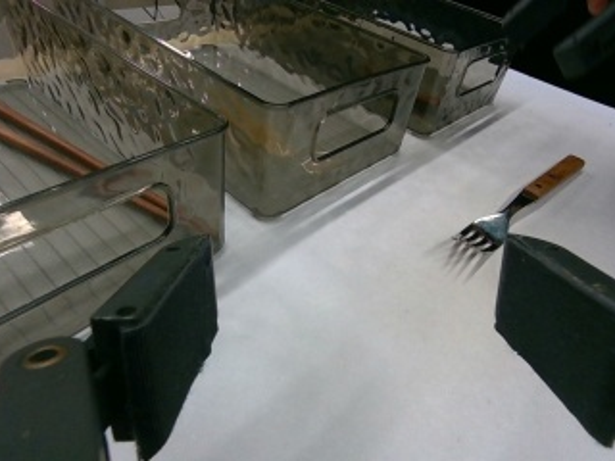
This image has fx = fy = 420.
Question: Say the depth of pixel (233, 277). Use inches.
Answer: 8.7

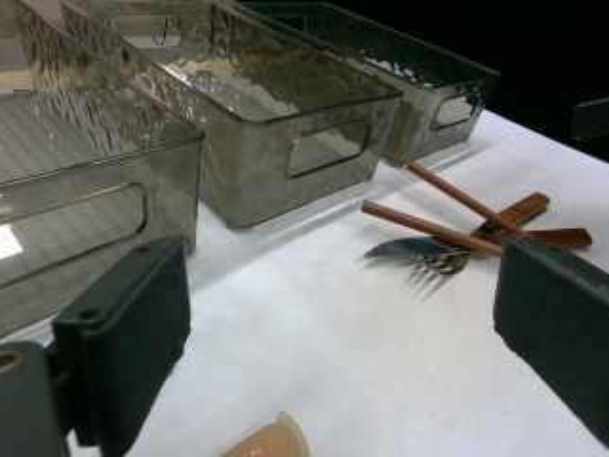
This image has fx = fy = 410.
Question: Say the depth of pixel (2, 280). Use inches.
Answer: 6.5

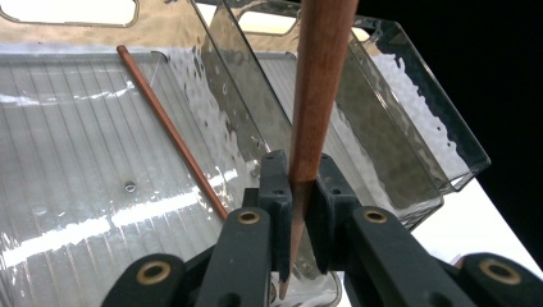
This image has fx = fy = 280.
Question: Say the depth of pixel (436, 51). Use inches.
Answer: 33.8

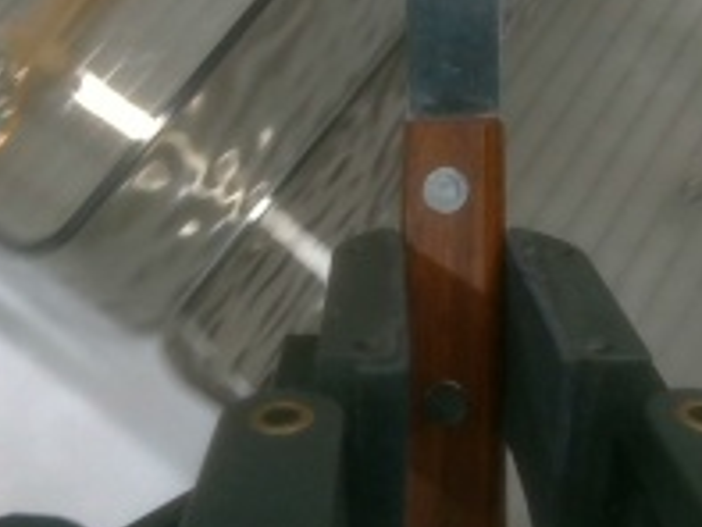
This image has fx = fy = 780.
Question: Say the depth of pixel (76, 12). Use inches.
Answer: 10.1

